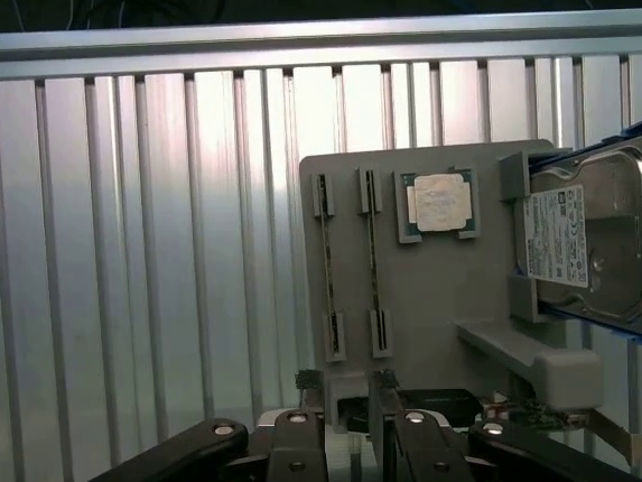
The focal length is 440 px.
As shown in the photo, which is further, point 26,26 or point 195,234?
point 26,26

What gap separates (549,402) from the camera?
220mm

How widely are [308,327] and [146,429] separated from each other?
0.513ft

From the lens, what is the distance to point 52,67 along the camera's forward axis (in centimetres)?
35.5

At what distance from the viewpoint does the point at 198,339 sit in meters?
0.356

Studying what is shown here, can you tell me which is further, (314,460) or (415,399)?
(415,399)

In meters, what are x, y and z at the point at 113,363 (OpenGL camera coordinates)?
(-0.168, -0.100, -0.354)

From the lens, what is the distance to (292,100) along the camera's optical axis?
362 mm

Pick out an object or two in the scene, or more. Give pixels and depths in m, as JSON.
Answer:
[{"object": "hard drive", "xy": [593, 240], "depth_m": 0.252}]

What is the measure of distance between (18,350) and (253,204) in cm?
22.4

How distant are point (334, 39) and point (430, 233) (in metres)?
0.175

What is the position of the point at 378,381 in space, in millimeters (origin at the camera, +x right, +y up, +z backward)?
(18, -45, -140)

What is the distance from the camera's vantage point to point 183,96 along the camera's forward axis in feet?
1.176

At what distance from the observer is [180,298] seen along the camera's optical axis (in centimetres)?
35.6

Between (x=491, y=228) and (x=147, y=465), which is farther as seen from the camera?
(x=491, y=228)

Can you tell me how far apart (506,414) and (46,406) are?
35.4 cm

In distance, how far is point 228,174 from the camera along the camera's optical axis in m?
0.358

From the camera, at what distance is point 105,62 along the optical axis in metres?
0.356
